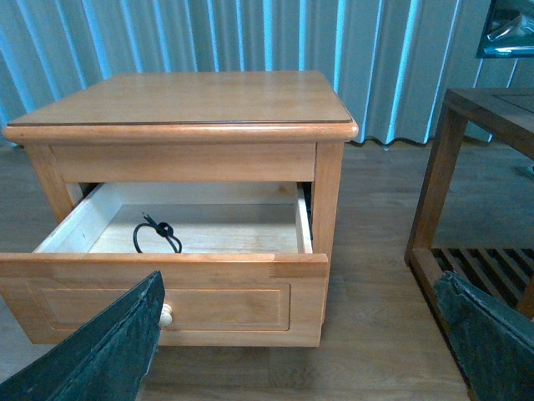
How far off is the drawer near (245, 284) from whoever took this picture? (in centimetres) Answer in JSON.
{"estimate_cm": 35.9}
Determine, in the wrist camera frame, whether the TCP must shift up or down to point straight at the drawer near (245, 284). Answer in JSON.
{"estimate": "down"}
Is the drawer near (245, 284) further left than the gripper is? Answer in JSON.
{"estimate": true}
